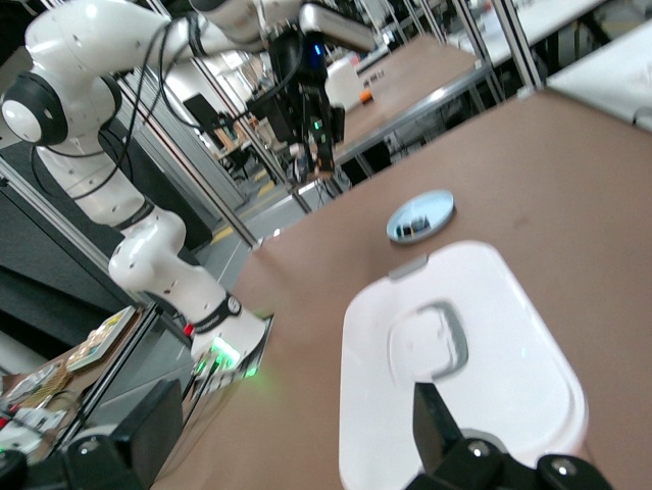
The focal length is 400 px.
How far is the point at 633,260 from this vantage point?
0.566 metres

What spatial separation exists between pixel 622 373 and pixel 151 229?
842mm

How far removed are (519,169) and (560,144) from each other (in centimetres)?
10.5

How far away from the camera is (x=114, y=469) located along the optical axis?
0.319 ft

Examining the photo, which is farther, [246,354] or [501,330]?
[246,354]

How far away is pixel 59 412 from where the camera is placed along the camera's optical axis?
146.4 cm

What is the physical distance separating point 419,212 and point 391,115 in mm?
1255

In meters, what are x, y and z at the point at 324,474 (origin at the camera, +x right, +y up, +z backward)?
(-0.002, -0.343, -0.585)

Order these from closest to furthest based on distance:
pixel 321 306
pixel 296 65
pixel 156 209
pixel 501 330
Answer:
pixel 501 330 → pixel 296 65 → pixel 156 209 → pixel 321 306

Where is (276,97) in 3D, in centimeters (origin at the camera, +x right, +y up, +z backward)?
(-6.7, 19.7, -52.8)

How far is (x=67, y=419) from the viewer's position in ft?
4.529

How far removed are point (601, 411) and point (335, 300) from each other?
594mm

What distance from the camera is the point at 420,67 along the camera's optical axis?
264.1 centimetres

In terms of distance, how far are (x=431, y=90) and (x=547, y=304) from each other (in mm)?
1723

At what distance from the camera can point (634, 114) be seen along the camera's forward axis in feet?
2.734

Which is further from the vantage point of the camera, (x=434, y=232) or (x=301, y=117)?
(x=434, y=232)

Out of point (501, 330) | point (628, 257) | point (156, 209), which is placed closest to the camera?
point (501, 330)

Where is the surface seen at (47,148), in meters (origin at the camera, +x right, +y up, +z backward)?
(-0.504, 0.174, -0.710)

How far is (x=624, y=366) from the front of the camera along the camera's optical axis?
462 mm

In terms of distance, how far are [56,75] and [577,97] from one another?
3.869ft

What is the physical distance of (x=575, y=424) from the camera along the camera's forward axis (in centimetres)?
31.1

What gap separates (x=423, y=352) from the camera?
1.537ft

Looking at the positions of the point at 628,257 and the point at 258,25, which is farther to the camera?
the point at 628,257
